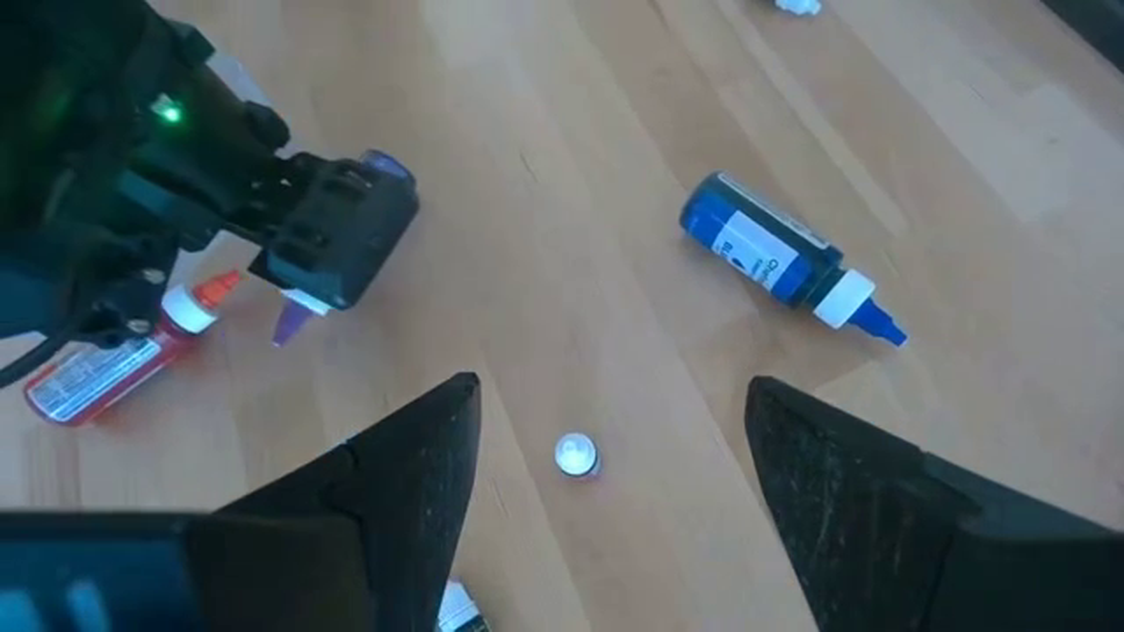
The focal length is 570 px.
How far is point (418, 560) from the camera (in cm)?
7.7
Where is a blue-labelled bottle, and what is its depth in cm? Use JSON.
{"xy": [782, 255], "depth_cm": 26.9}
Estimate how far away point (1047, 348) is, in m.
0.267
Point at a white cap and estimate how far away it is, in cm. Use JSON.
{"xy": [575, 450], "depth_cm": 25.0}
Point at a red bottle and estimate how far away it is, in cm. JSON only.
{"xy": [92, 378], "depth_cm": 30.6}
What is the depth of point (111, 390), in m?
0.310
